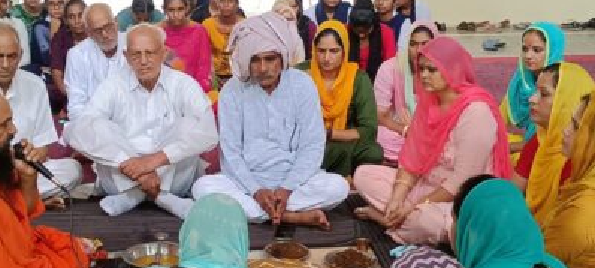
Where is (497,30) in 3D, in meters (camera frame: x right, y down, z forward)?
(2.73, -1.41, 11.58)

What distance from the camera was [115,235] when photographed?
394 cm

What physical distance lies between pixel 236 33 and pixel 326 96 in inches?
32.5

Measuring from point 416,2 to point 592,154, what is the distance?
4661 mm

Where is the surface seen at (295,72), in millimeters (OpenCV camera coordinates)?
(-13, -314, 4266)

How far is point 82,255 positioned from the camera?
3.20 meters

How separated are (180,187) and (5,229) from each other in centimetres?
173

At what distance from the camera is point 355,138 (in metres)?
4.79

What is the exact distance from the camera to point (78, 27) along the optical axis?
6275 mm

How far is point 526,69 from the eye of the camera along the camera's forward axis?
497cm

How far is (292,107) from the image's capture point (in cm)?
421

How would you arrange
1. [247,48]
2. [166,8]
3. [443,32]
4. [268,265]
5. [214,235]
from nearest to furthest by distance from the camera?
[214,235]
[268,265]
[247,48]
[166,8]
[443,32]

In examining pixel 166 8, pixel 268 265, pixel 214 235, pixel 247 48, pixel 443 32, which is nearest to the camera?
pixel 214 235

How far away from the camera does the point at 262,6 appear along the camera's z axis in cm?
1225

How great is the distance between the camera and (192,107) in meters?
4.32

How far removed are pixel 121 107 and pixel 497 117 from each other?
6.24ft

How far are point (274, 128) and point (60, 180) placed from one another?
3.89ft

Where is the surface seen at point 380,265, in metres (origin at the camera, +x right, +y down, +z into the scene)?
(0.36, 0.57, 3.58)

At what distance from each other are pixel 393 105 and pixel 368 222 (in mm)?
1427

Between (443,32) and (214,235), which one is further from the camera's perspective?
(443,32)

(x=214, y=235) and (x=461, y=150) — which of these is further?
(x=461, y=150)

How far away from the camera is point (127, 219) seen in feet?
13.7

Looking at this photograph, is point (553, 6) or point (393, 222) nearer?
point (393, 222)
